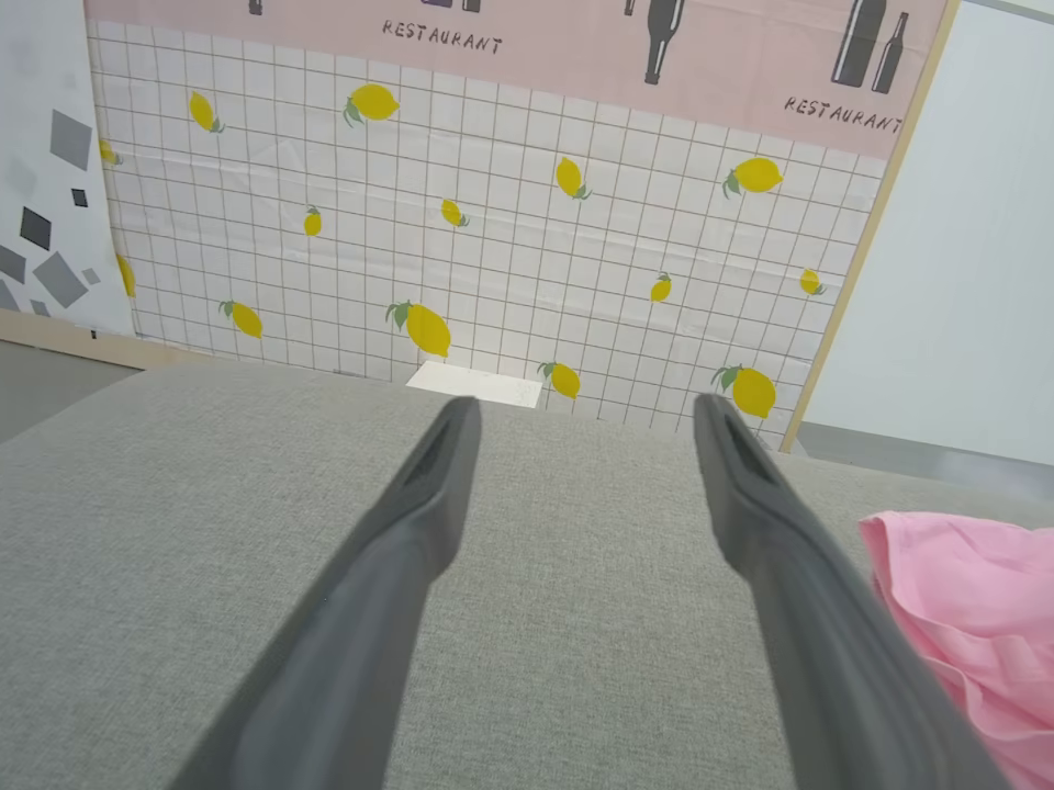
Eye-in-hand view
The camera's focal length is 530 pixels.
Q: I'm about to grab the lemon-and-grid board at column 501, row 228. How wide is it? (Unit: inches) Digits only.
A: 18
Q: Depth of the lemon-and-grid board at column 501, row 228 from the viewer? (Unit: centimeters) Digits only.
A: 86
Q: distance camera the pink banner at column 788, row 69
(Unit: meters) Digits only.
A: 0.74
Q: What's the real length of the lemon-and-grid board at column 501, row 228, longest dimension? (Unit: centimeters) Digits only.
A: 124
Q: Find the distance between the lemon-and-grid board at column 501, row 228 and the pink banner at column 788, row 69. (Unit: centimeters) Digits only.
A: 48
